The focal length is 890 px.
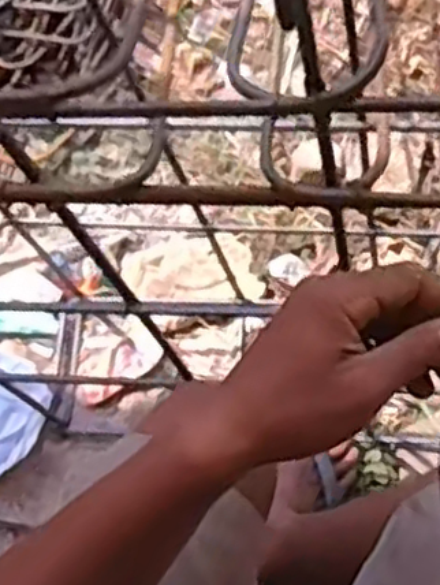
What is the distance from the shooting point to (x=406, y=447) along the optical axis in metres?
1.05

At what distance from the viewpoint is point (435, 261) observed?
1.17 metres

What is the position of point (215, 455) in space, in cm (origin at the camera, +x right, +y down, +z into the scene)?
(-0.2, 7.8, 42.2)

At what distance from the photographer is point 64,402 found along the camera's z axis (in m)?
1.12

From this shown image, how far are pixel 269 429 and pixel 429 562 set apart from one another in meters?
0.21

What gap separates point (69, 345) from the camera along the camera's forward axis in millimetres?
1158

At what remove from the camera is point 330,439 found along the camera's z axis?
0.43 metres

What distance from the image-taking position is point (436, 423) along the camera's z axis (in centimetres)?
106.3

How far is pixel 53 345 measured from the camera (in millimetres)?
1163

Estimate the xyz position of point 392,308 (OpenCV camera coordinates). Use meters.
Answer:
(0.085, 0.008, 0.436)

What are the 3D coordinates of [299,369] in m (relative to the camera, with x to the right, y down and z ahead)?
(0.038, 0.037, 0.421)

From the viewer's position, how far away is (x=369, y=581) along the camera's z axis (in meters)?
0.60

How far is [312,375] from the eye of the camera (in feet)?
1.38
